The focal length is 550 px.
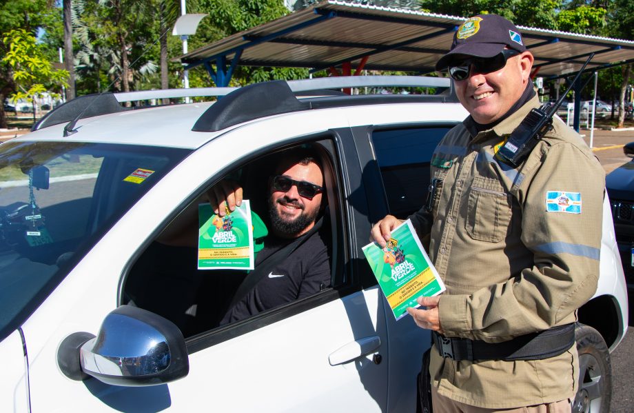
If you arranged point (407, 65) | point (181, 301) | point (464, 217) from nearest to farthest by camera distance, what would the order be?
point (464, 217) < point (181, 301) < point (407, 65)

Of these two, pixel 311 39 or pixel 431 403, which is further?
pixel 311 39

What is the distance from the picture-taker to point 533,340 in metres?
1.67

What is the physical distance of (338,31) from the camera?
6879 millimetres

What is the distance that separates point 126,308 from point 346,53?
744cm

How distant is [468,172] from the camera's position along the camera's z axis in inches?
68.6

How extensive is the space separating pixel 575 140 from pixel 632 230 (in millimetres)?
3418

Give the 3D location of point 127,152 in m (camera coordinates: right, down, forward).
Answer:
(-0.65, -0.19, 1.88)

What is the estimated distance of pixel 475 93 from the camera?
1726mm

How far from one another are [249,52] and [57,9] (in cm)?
2009

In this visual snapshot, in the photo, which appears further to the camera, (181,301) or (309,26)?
(309,26)

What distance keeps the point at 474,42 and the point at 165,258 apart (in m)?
1.55

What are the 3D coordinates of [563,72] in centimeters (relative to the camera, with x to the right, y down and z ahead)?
(442, -240, 981)

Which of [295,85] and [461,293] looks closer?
[461,293]

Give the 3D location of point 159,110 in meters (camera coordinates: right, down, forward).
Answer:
(-0.70, -0.43, 2.44)

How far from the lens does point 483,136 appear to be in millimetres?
1746

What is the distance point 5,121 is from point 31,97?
24.8 m

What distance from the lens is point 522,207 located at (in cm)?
157

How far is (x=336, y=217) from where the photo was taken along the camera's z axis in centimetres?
212

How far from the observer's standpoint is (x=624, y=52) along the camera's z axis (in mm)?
8242

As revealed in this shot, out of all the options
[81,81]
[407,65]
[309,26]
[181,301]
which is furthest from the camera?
[81,81]

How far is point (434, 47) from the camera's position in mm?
7812

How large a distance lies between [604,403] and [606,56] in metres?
7.46
